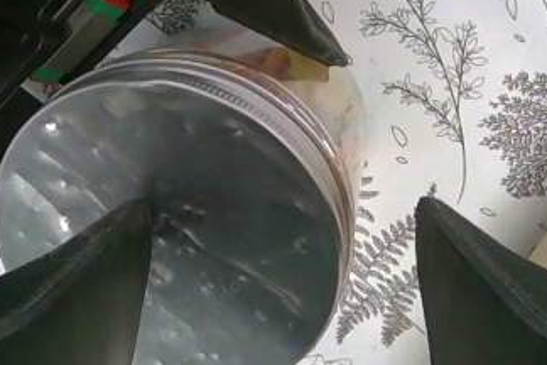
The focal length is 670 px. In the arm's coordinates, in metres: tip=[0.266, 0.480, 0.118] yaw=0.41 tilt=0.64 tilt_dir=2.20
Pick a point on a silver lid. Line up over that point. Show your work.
Silver lid: at (193, 132)
Where the gripper would land: (283, 216)
Gap right in the image ≈ -0.017 m
Gap up in the image ≈ 0.021 m
Image right, in the arm's axes = (cos(yaw), sin(yaw)) = (cos(0.41), sin(0.41)) = (0.917, 0.399)
Image up, in the arm's axes = (-sin(yaw), cos(yaw)) = (-0.399, 0.917)
Move = gap right × image right + gap up × image up = -0.017 × (0.917, 0.399) + 0.021 × (-0.399, 0.917) = (-0.024, 0.012) m
Goal = tip + move = (0.266, 0.480) + (-0.024, 0.012) = (0.242, 0.492) m
Distance to move = √((-0.024)² + 0.012²) = 0.027 m
Already lined up (within 0.02 m)? 0.027 ≥ 0.02, so no
